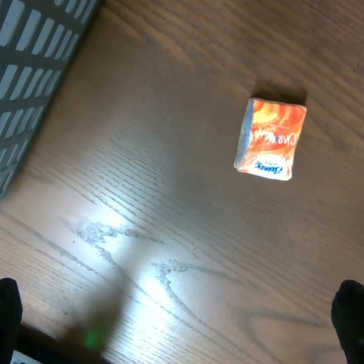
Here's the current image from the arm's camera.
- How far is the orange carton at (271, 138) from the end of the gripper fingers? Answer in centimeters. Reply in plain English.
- That's about 25.1 centimetres.
